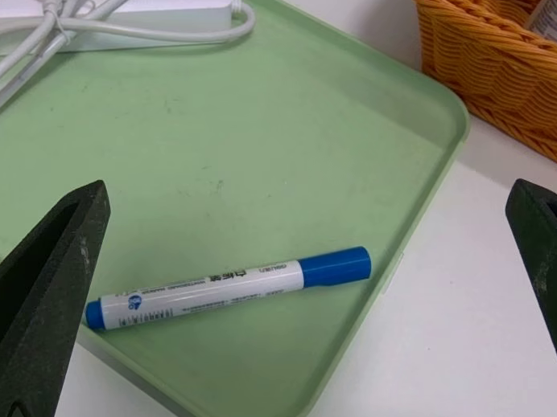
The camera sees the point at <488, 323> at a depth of 11.2 in.
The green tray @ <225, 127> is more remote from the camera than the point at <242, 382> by 3.2 in.
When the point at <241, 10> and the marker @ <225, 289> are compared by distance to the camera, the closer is the marker @ <225, 289>.
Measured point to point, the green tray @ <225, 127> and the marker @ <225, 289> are 4.6 in apart.
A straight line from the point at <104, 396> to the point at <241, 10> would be 10.7 in long.
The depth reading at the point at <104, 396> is 9.3 in.
